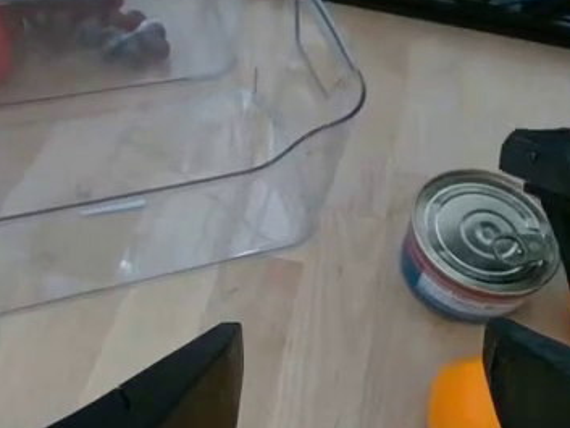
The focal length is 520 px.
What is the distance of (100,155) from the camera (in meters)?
0.360

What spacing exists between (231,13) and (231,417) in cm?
36.7

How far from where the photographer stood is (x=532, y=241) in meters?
0.282

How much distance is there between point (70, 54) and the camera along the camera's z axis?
1.207 ft

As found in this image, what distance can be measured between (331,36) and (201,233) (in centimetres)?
13.0

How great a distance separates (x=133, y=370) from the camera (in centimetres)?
26.8

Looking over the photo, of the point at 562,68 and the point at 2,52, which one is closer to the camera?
the point at 2,52

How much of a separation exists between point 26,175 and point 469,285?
280mm

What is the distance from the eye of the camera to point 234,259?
0.312 metres

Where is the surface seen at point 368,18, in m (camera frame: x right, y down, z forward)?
(0.076, -0.175, 0.477)

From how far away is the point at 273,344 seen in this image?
0.280 metres

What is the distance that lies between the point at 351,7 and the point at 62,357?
1.256 ft

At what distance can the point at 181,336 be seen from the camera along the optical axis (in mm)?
281

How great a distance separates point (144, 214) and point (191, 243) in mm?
43

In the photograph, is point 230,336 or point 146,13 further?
point 146,13

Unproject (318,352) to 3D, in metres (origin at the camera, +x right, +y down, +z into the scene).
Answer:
(0.019, 0.075, 0.279)

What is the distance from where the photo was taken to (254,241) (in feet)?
1.039

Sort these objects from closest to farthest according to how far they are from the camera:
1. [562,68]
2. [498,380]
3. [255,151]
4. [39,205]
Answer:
1. [498,380]
2. [39,205]
3. [255,151]
4. [562,68]

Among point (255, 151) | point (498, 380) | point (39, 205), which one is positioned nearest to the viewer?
point (498, 380)

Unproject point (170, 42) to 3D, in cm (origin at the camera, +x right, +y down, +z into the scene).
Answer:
(-8.4, -12.5, 39.6)

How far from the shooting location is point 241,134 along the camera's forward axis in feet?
1.238

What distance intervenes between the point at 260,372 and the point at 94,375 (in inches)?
3.31
